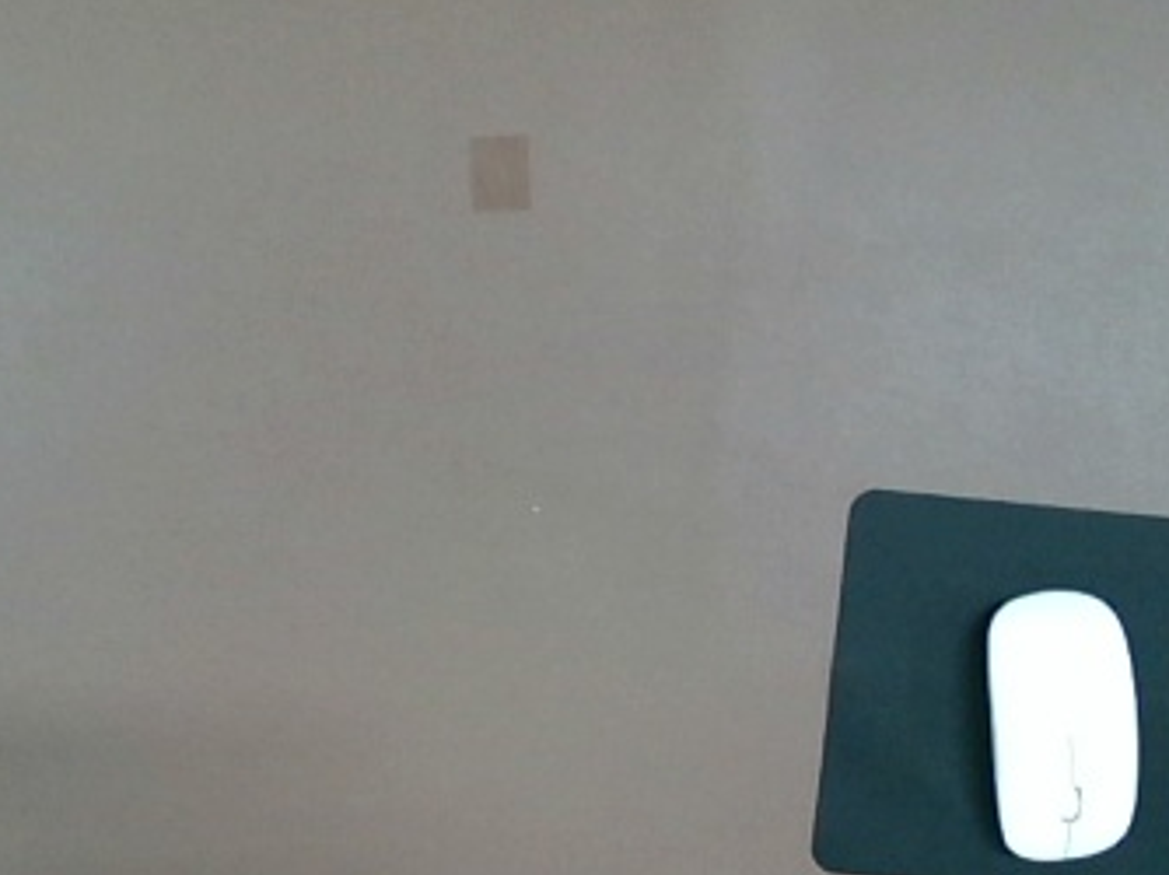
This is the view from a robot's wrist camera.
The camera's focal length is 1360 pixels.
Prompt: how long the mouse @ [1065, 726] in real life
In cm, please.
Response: About 11.0 centimeters

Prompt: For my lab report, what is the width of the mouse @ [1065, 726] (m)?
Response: About 0.058 meters

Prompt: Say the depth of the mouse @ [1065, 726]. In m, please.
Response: About 0.544 meters

